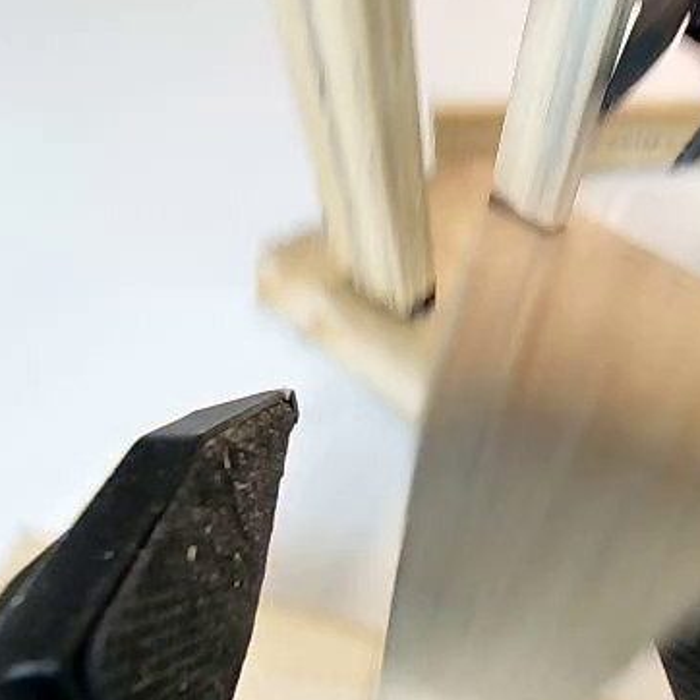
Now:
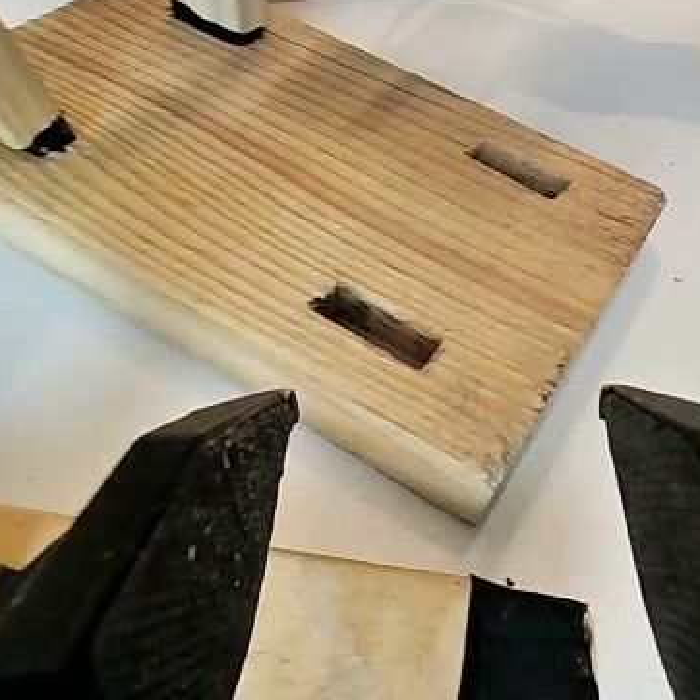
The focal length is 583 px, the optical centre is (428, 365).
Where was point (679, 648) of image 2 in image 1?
on the gripper
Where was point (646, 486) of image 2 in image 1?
on the gripper
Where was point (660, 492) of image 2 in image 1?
on the gripper
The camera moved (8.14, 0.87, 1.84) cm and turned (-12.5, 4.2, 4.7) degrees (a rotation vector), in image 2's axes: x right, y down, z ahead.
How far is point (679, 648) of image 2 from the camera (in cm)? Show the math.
Match in image 1: it moves with the camera, so can't triangulate
Depth by eye ≈ 7.2 cm
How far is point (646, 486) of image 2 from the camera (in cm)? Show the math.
Match in image 1: it moves with the camera, so can't triangulate
Depth by eye ≈ 8.3 cm
